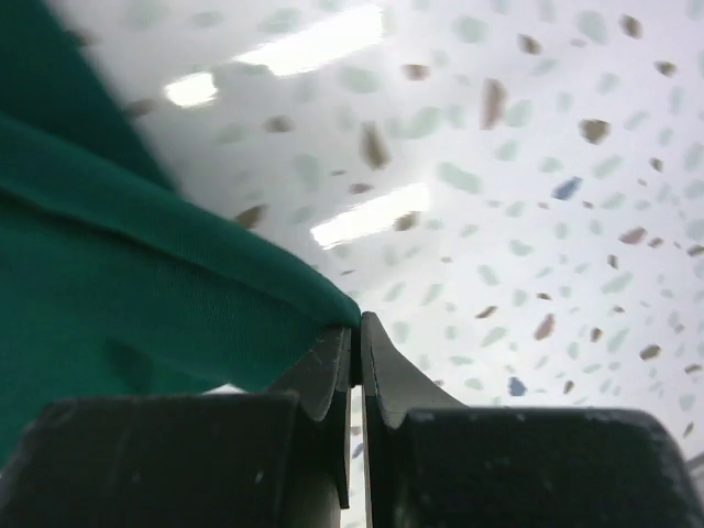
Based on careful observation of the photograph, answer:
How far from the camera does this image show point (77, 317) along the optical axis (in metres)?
0.20

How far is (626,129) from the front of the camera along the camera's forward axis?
27.4cm

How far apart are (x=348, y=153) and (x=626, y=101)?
0.18 meters

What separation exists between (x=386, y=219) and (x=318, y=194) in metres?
0.04

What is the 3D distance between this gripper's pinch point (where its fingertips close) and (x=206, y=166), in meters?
0.13

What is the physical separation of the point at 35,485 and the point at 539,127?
28.2cm

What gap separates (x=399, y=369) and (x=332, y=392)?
0.02 metres

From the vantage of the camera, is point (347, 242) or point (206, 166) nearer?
point (206, 166)

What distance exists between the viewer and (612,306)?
327 mm

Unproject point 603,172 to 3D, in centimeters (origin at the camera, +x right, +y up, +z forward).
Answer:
(15.9, 6.5, 28.1)

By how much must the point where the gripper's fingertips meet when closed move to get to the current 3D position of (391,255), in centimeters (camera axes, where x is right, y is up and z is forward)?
(2.0, 2.7, 11.7)

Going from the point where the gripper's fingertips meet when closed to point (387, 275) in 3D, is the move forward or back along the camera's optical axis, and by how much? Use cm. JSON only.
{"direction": "forward", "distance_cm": 12.1}

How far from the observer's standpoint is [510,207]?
0.899 ft

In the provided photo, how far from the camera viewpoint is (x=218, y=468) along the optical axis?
0.03 metres

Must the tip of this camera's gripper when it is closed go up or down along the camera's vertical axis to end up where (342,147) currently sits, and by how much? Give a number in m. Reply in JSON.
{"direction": "up", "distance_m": 0.085}

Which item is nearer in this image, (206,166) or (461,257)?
(206,166)

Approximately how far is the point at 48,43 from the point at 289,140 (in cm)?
10.9

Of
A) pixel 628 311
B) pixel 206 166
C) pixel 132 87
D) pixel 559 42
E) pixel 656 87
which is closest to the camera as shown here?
pixel 132 87

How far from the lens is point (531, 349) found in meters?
0.32

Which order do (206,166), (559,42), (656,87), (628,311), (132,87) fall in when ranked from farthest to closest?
1. (628,311)
2. (656,87)
3. (559,42)
4. (206,166)
5. (132,87)

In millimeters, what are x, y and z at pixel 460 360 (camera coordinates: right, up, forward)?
(71, -64, 311)

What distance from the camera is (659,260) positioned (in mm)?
321

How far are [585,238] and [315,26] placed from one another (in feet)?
0.72

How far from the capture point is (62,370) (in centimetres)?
21.8

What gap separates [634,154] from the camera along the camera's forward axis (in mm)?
282

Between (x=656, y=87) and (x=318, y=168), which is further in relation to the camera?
(x=656, y=87)

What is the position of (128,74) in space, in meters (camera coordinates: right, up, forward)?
(-0.106, 0.090, 0.196)
